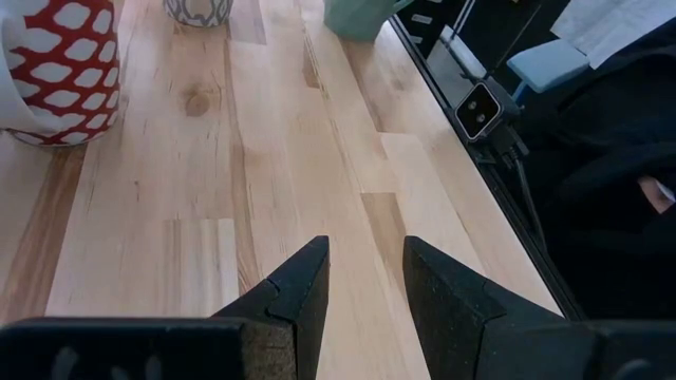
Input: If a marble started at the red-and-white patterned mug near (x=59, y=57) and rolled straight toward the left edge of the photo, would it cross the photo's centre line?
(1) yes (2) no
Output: (2) no
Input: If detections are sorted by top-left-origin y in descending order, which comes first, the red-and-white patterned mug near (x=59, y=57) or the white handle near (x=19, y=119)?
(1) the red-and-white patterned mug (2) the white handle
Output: (2) the white handle
